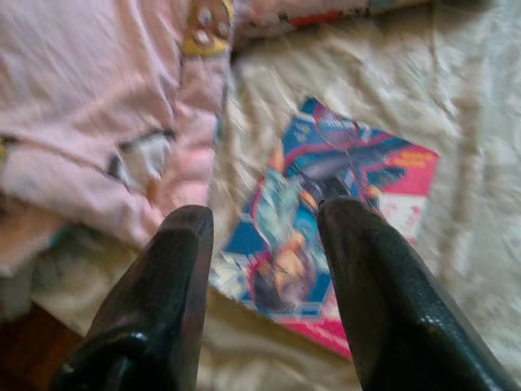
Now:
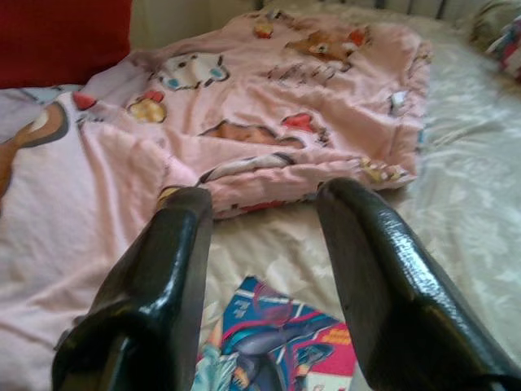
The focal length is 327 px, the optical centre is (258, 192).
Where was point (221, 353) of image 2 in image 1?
[284, 179]
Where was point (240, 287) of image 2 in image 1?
[297, 110]
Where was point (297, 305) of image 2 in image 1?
[363, 129]
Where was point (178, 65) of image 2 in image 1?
out of view
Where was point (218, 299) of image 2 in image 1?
[273, 124]
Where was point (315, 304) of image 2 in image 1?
[382, 127]
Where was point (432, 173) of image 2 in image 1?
out of view
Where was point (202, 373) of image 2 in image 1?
[267, 197]
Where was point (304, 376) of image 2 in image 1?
[375, 197]
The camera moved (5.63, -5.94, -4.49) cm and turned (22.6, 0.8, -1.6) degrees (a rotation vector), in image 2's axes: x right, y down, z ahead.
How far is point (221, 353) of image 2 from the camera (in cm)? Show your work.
In image 1: (284, 179)
Lens distortion: small
Corrected for the turn = (284, 179) rotated by (-22.6, -0.8, 1.6) degrees = (279, 314)
Parallax in x = 279 − 221 = 58 px
Pixels from centre = 279 − 258 = 21 px
Depth = (focal length × move right − pixels from centre × move ahead) / parallax = (327 × 5.63 − 21 × (-4.49)) / 58 = (1841.01 − (-94.29)) / 58 = 1935.3 / 58 = 33.4 cm
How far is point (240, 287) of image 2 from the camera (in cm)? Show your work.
In image 1: (297, 110)
Lens distortion: small
Corrected for the turn = (297, 110) rotated by (-22.6, -0.8, 1.6) degrees = (292, 242)
Parallax in x = 292 − 240 = 52 px
Pixels from centre = 292 − 258 = 34 px
Depth = (focal length × move right − pixels from centre × move ahead) / parallax = (327 × 5.63 − 34 × (-4.49)) / 52 = (1841.01 − (-152.66)) / 52 = 1993.67 / 52 = 38.3 cm
